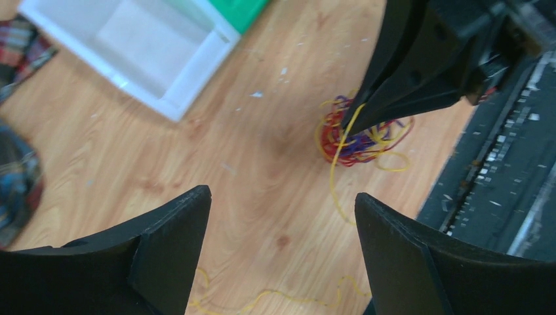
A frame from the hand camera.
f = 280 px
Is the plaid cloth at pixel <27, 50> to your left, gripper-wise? Yes.
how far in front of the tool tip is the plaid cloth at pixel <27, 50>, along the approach About 0.247 meters.
